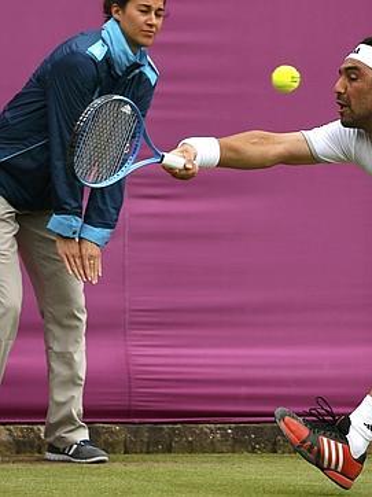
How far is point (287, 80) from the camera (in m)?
13.336
